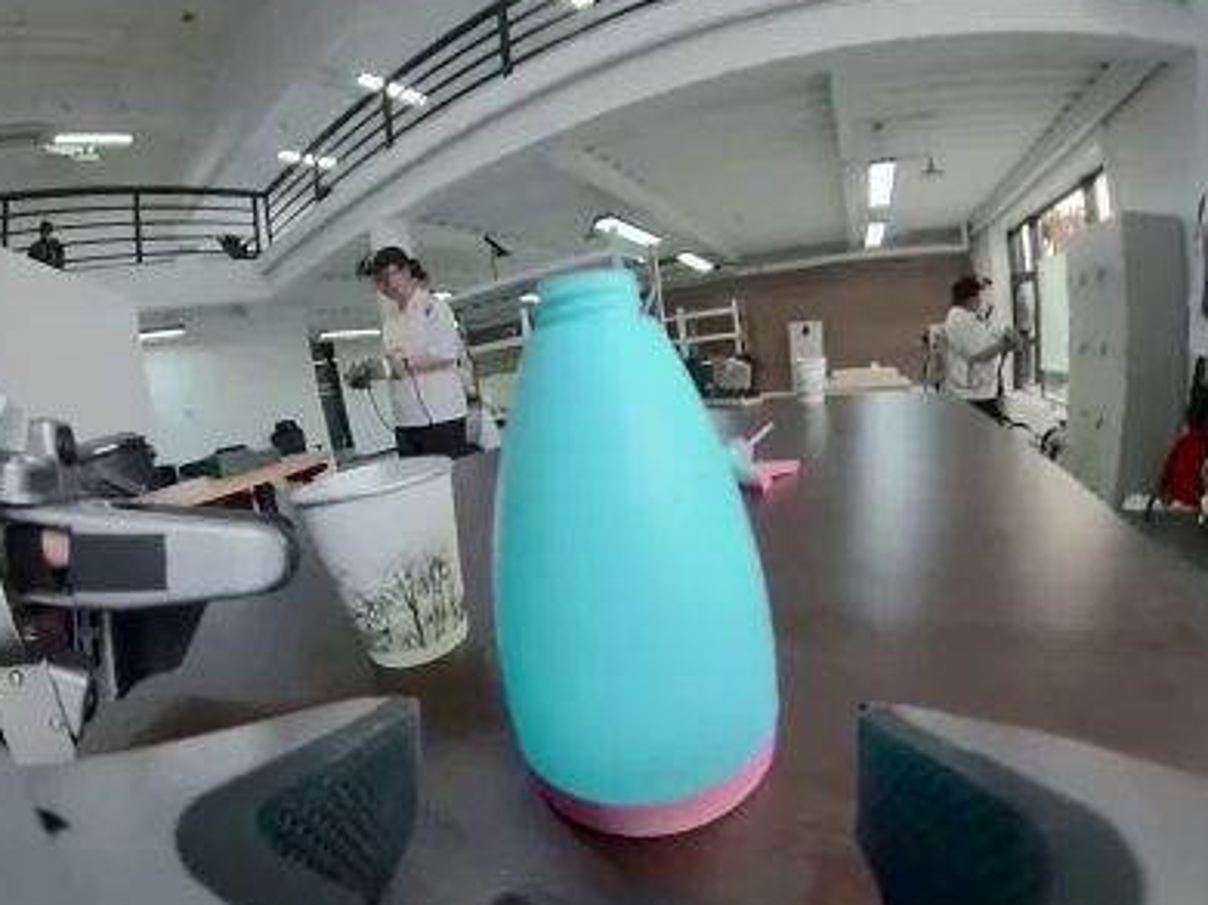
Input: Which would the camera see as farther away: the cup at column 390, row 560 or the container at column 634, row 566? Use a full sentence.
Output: Looking at the cup at column 390, row 560 and the container at column 634, row 566, the one further back is the cup.
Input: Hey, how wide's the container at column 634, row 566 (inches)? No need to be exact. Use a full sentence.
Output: The physical width of the container at column 634, row 566 comes out to 3 in.
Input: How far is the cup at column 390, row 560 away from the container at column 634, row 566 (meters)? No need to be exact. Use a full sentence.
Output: The estimated distance from the container at column 634, row 566 to the cup at column 390, row 560 is 0.14 m.
